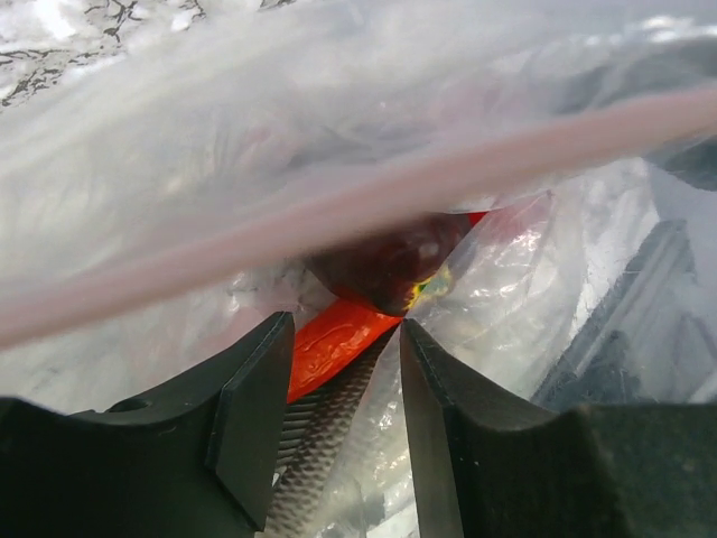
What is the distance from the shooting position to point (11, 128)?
0.504 feet

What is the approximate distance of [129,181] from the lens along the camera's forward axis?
176 mm

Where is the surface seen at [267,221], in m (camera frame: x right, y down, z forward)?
(-0.045, -0.025, 0.210)

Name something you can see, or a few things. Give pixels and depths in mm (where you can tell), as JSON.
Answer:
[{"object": "pink zip strip", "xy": [370, 206]}, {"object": "dark maroon ball", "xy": [392, 263], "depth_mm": 182}, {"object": "chili", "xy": [337, 337], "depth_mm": 196}]

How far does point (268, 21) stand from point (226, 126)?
6.0 centimetres

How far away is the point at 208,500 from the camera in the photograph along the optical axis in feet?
0.225

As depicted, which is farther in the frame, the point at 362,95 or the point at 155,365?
the point at 362,95

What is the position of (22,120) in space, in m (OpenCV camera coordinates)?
(-0.122, -0.055, 0.156)

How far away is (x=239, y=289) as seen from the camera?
0.666ft

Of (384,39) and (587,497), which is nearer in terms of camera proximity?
(587,497)

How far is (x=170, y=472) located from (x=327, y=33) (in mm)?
238

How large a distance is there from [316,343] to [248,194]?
0.077 meters

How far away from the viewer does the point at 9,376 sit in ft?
0.498

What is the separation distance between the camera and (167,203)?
7.27 inches

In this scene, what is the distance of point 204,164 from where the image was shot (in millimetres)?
195

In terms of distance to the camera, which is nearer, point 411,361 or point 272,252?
point 411,361

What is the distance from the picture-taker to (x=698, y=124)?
159 mm

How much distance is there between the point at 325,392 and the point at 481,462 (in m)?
0.162
